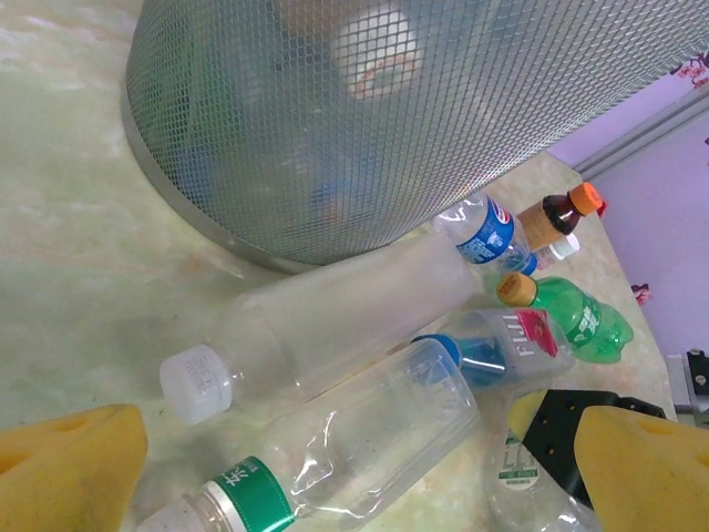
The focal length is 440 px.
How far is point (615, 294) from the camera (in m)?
0.613
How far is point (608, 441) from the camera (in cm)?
8.3
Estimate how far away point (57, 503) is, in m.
0.068
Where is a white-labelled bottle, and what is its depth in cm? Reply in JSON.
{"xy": [291, 337], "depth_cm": 19.6}
